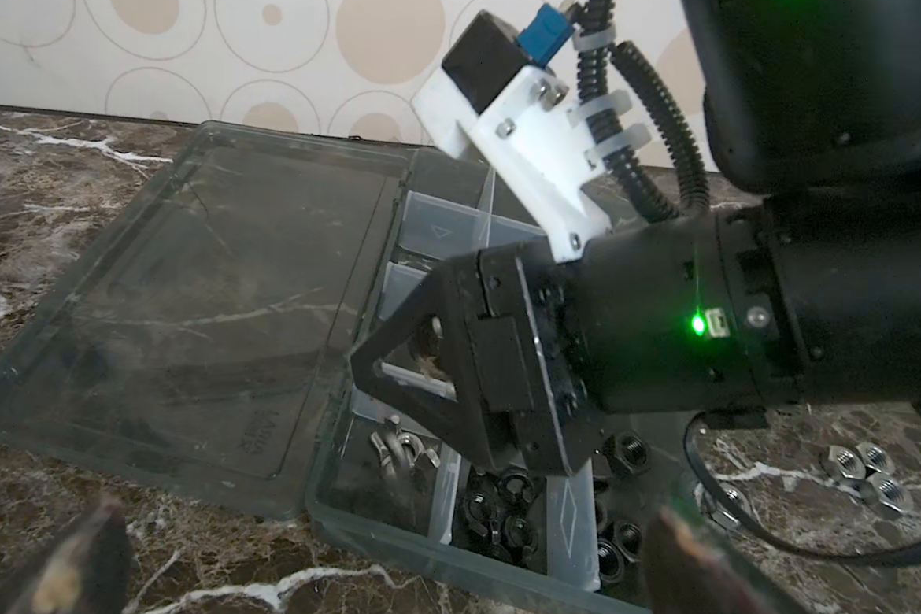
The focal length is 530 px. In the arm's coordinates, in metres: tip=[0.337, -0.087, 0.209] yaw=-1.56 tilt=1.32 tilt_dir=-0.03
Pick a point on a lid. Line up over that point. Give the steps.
Lid: pixel (171, 373)
Going straight down, the gripper lands: below the picture
Error right in the picture ≈ -0.103 m
Error up in the picture ≈ 0.157 m
Picture right, in the arm's axes = (cos(yaw), sin(yaw)) = (cos(-1.56), sin(-1.56)) = (0.011, -1.000)
Picture up, in the arm's axes = (-sin(yaw), cos(yaw)) = (1.000, 0.011)
Move = error right × picture right + error up × picture up = -0.103 × (0.011, -1.000) + 0.157 × (1.000, 0.011) = (0.156, 0.105) m
New position = tip + move = (0.337, -0.087) + (0.156, 0.105) = (0.493, 0.018) m
Distance to move = √(0.156² + 0.105²) = 0.188 m
Lined up to begin with (within 0.02 m)? 0.188 ≥ 0.02, so no
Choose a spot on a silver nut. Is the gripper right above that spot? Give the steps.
Silver nut: pixel (885, 497)
Going straight down, the gripper lands: below the picture
Error right in the picture ≈ 0.362 m
Error up in the picture ≈ 0.112 m
Picture right, in the arm's axes = (cos(yaw), sin(yaw)) = (cos(-1.56), sin(-1.56)) = (0.011, -1.000)
Picture up, in the arm's axes = (-sin(yaw), cos(yaw)) = (1.000, 0.011)
Move = error right × picture right + error up × picture up = 0.362 × (0.011, -1.000) + 0.112 × (1.000, 0.011) = (0.116, -0.361) m
New position = tip + move = (0.337, -0.087) + (0.116, -0.361) = (0.453, -0.448) m
Distance to move = √(0.116² + (-0.361)²) = 0.379 m
Lined up (within 0.02 m)? 0.379 ≥ 0.02, so no
